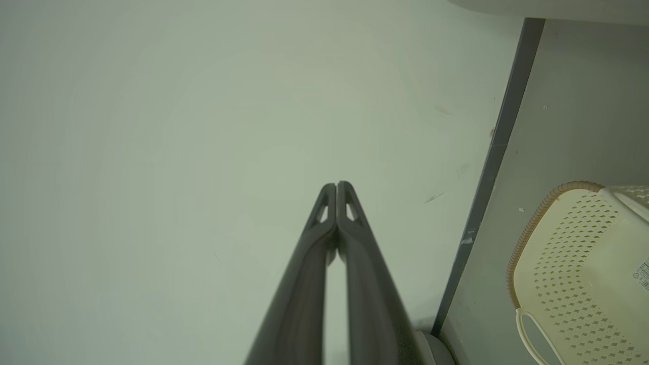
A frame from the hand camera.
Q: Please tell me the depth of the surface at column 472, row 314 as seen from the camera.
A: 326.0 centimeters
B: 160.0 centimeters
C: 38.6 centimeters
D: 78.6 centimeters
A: D
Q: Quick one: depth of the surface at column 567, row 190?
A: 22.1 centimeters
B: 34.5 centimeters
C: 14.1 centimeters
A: B
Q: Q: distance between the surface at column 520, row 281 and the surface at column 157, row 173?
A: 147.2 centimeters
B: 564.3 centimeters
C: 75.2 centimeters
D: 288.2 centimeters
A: C
